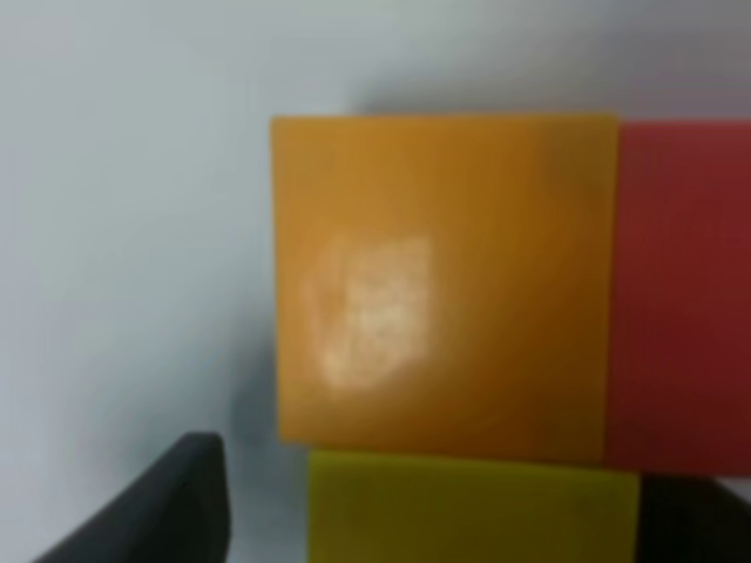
> Robot hand: nearer to the yellow block at pixel x=471, y=511 or to the red block at pixel x=681, y=294?
yellow block
> Which side of the fingers is the orange block at pixel x=446, y=283 on, and how far over? Use centimeters. Positive means left.
-0.6
